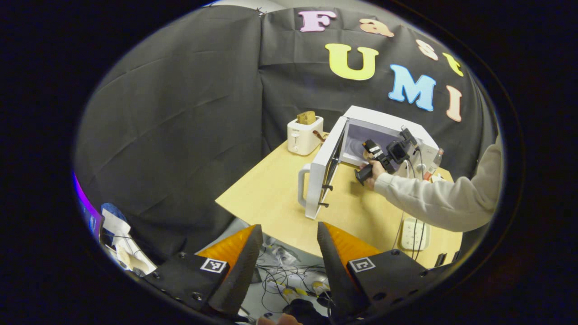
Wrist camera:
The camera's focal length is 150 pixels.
[request] What's the distance to the toaster at pixel x=305, y=135 from the camera position?
[reply] 69.0 centimetres.
[request] If I'm looking through this camera, how far away is pixel x=387, y=80?
[reply] It's roughly 63.0 centimetres from the lens.
[request] What's the camera depth reading for the bench at pixel x=266, y=193?
[reply] Looks like 56.0 centimetres.
[request] What is the distance between the camera and the door at pixel x=323, y=176?
[reply] It's roughly 31.8 centimetres from the lens.
[request] Guess how far pixel x=376, y=170 is from the lens.
[reply] Depth: 38.1 centimetres.
[request] closer to camera: pixel x=232, y=224 or pixel x=215, y=186?
[reply] It looks like pixel x=215, y=186 is nearer.
